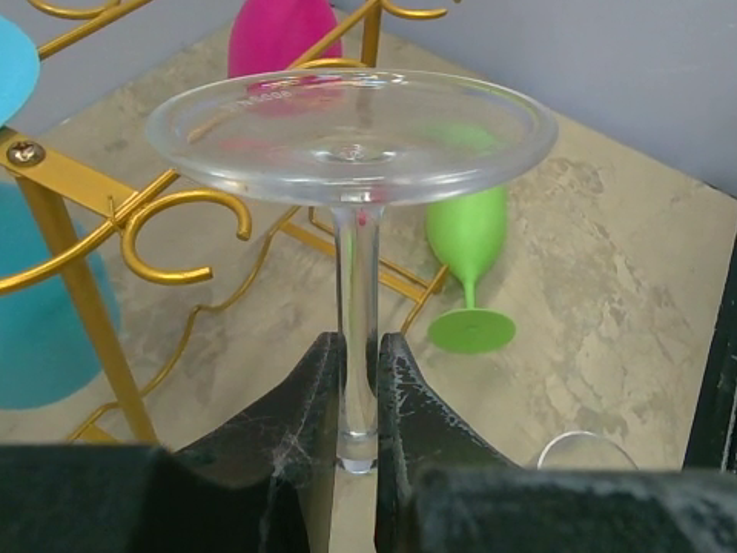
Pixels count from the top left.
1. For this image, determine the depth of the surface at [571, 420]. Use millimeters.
I'd say 519 mm.
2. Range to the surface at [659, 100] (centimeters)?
About 73.8 cm from the camera.
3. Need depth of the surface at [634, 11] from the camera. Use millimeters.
Close to 686 mm.
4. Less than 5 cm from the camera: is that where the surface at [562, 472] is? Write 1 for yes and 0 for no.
1
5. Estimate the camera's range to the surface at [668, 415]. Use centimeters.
It's 53.4 cm away.
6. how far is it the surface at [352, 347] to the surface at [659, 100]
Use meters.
Roughly 0.756 m in a straight line.
